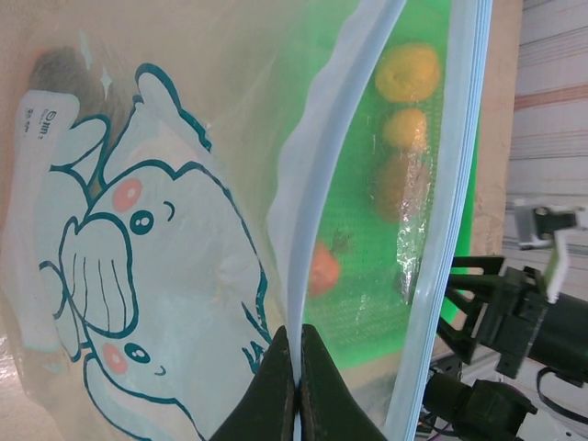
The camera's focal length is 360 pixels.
<question>is the point at column 182, row 83 nearer to camera compared to the point at column 29, row 251</question>
<answer>Nope.</answer>
<question>is the point at column 515, row 25 nearer to camera compared to the point at column 135, row 132</question>
<answer>Nope.</answer>
<question>Tell me the distance between the camera and the point at column 482, row 155. Reply in plain English.</question>
<answer>0.631 m or so.</answer>
<question>What's the distance from my viewpoint to the point at column 507, row 143? Reply in plain English.</question>
<answer>That's 0.683 m.</answer>
